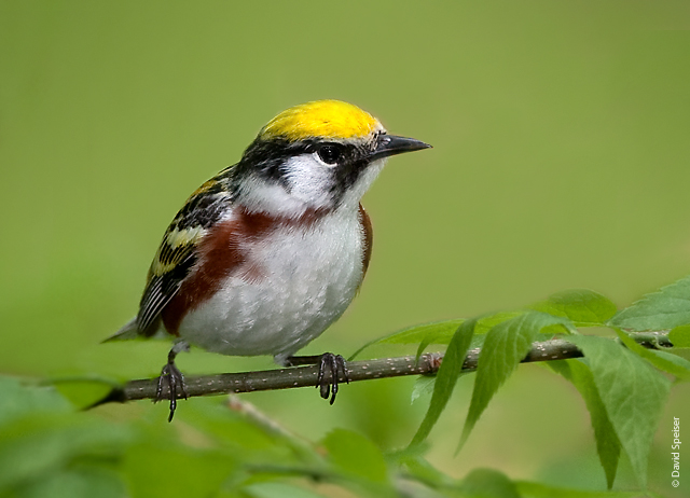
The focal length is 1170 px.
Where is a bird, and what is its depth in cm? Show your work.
Pixel: (271, 246)
Opposite edges: (157, 398), (371, 116)
Apparent size = sqrt((371 - 157)**2 + (398 - 116)**2) = 354 px
Physical size ~ 7.1 cm
Depth = focal length * physical size / apparent size = 1170 * 7.1 / 354 = 23.5 cm
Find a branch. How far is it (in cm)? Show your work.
Pixel: (354, 371)
Opposite edges: (99, 401), (668, 341)
Apparent size = sqrt((668 - 99)**2 + (401 - 341)**2) = 572 px
Physical size ~ 9.3 cm
Depth = focal length * physical size / apparent size = 1170 * 9.3 / 572 = 19.0 cm
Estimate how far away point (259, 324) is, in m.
0.23
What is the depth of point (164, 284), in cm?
25.6
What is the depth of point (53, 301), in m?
0.21
